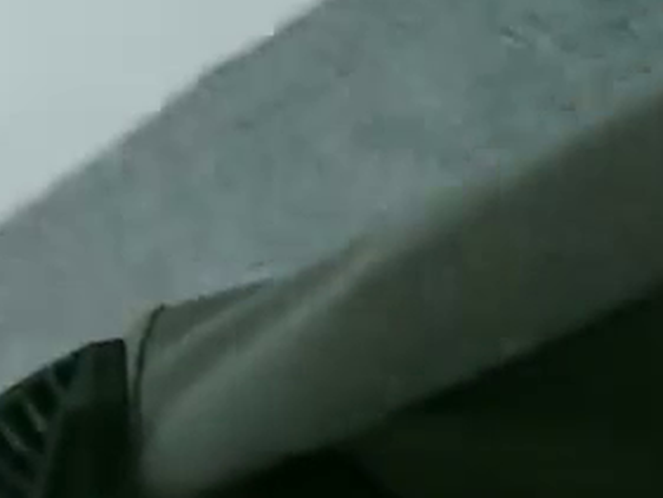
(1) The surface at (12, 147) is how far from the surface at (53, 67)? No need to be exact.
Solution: 5 cm
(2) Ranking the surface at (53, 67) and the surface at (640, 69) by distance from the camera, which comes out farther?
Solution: the surface at (53, 67)
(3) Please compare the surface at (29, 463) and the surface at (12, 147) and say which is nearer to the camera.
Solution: the surface at (29, 463)
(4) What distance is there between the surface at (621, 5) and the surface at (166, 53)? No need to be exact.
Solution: 20 cm
